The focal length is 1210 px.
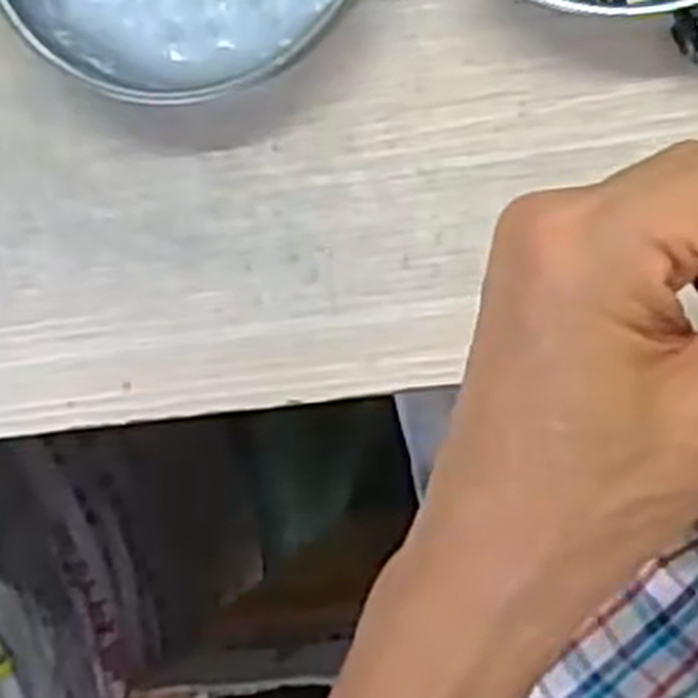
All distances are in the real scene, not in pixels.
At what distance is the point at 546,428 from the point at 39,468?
19.64 inches

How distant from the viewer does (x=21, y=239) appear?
1.371 ft

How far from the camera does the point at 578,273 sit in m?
0.234

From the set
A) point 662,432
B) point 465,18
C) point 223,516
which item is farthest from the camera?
point 223,516

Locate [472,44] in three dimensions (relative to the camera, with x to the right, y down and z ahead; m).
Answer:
(0.038, -0.094, 0.365)

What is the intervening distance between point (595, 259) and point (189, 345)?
196mm

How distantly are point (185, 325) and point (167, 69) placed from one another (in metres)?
0.082

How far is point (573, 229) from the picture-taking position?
9.20 inches

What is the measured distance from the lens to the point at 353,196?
0.381 metres

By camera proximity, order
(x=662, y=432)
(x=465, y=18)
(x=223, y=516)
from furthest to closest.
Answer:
(x=223, y=516)
(x=465, y=18)
(x=662, y=432)

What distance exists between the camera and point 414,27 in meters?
0.369

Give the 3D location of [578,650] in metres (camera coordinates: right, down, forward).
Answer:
(0.091, 0.117, 0.480)

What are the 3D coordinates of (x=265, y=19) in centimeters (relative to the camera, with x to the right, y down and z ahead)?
(-2.5, -10.1, 36.8)

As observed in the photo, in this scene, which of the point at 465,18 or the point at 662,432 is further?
the point at 465,18

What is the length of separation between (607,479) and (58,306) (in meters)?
0.232

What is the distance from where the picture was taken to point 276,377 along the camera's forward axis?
395mm

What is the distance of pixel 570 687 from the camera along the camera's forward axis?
48.3 cm

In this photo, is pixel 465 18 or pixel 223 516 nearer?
pixel 465 18

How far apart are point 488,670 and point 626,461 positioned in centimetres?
5.3

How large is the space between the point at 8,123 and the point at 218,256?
88 mm

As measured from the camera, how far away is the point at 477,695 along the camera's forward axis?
0.843 feet

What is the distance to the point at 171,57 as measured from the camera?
14.88 inches
